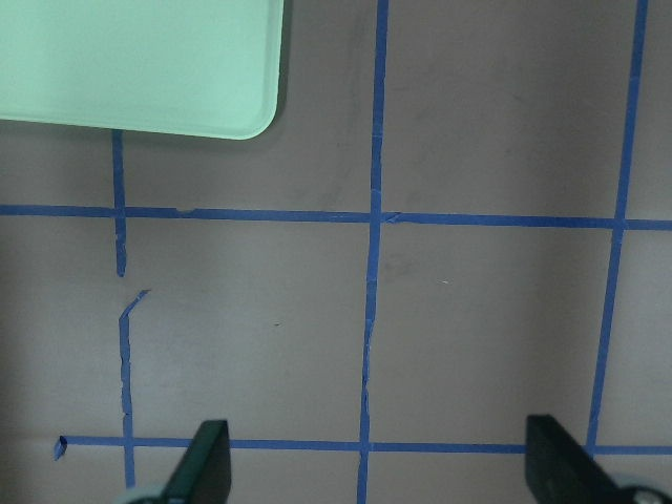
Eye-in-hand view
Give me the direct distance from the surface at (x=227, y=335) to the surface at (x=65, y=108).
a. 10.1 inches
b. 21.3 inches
a. 10.1 inches
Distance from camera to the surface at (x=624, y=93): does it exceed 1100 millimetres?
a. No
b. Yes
a. No
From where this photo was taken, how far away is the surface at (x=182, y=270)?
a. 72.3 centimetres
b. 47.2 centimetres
b. 47.2 centimetres
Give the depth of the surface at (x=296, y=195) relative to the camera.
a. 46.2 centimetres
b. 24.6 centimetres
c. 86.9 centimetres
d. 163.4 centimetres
a. 46.2 centimetres
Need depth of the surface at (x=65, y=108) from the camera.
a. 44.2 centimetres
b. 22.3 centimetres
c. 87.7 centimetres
a. 44.2 centimetres
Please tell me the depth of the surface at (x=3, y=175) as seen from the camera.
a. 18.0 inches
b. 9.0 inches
a. 18.0 inches
